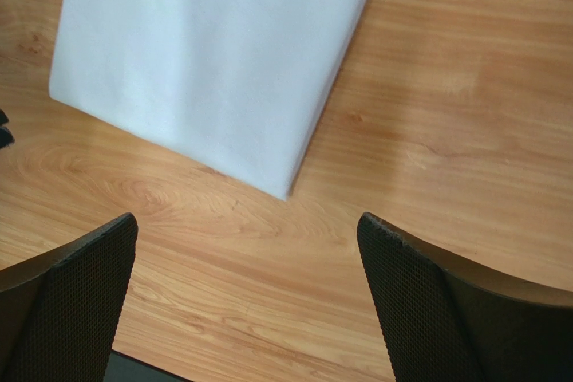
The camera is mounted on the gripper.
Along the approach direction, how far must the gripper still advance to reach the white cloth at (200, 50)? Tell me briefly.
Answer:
To be level with the white cloth at (200, 50), the gripper must still advance 153 millimeters.
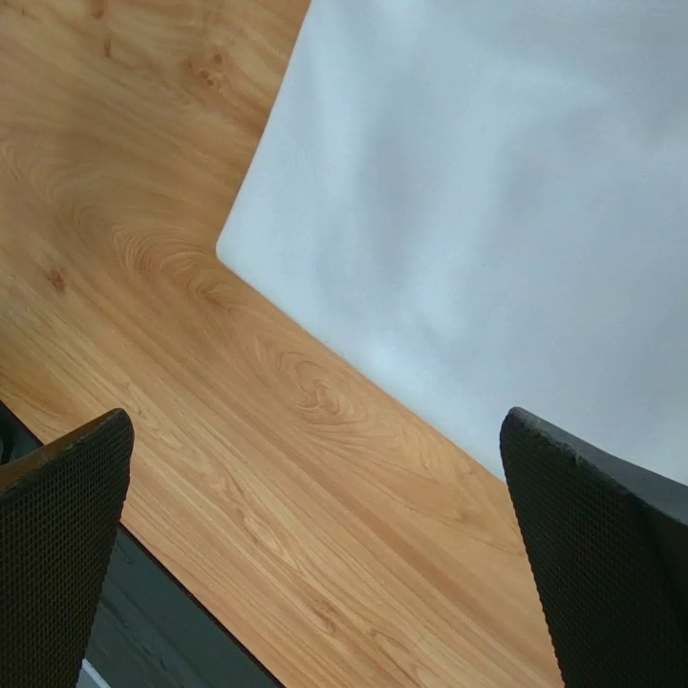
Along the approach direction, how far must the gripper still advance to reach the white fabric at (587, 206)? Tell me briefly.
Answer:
To be level with the white fabric at (587, 206), the gripper must still advance 98 millimeters.
